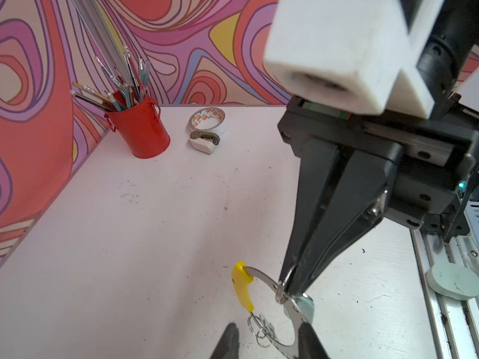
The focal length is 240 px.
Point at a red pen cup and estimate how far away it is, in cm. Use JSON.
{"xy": [137, 122], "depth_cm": 49.3}
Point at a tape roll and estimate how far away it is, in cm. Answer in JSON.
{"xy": [208, 119], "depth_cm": 60.7}
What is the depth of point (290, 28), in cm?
6.4
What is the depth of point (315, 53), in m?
0.063
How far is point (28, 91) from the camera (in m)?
0.491
